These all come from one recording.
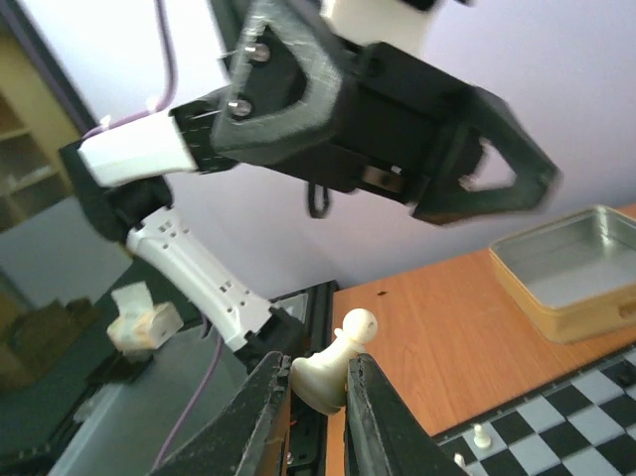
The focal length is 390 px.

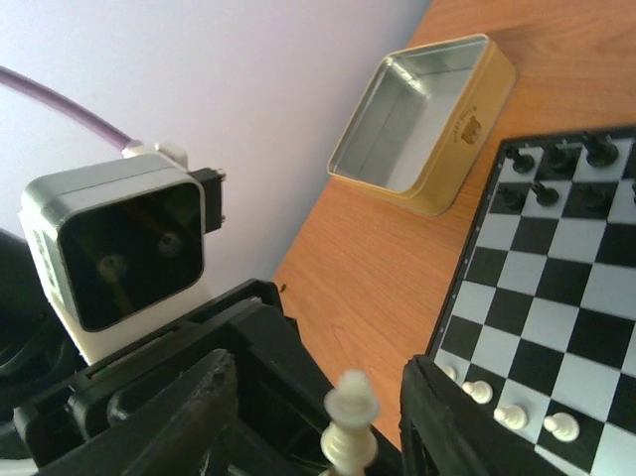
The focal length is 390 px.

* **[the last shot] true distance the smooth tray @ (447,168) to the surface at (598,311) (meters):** 0.189
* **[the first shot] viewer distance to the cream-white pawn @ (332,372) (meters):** 0.088
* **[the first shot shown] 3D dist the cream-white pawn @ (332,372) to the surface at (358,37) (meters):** 0.144
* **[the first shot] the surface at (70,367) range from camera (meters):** 2.833
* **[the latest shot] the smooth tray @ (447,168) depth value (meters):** 0.391
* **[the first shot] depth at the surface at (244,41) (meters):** 0.145
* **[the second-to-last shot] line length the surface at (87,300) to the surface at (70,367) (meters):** 0.924
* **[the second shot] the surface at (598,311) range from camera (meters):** 0.252
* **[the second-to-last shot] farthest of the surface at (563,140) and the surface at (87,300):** surface at (87,300)
